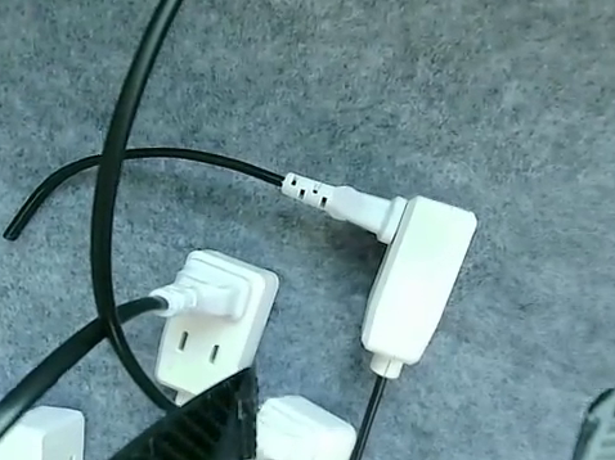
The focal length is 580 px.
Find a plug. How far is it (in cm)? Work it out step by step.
Position in the image: (420, 273)
Edges: (388, 376), (439, 203)
Size in the image = sqrt((439 - 388)**2 + (376 - 203)**2) = 180 px
True size ~ 5.4 cm
Distance = focal length * true size / size in the image = 580 * 5.4 / 180 = 17.4 cm
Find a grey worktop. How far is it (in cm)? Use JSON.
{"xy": [542, 113], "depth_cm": 18.2}
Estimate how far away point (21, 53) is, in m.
0.217
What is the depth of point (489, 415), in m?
0.191
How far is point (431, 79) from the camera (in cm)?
18.8
